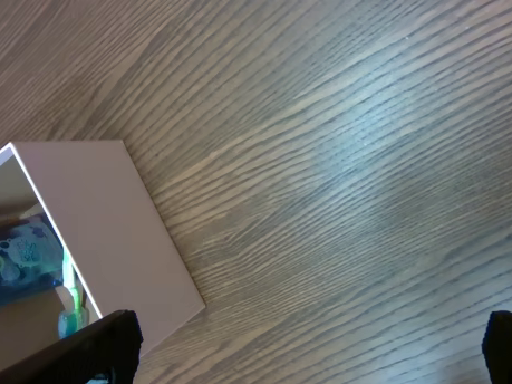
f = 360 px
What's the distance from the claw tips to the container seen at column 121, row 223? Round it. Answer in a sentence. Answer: The Euclidean distance from the gripper fingertips to the container seen at column 121, row 223 is 27 centimeters.
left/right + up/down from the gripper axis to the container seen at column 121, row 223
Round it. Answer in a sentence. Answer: The alignment correction needed for the container seen at column 121, row 223 in the gripper frame is 16 centimeters left and 8 centimeters down.
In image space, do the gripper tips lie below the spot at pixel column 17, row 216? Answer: Yes.
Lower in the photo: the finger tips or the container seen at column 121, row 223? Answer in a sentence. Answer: In the photo, the finger tips appear lower than the container seen at column 121, row 223.
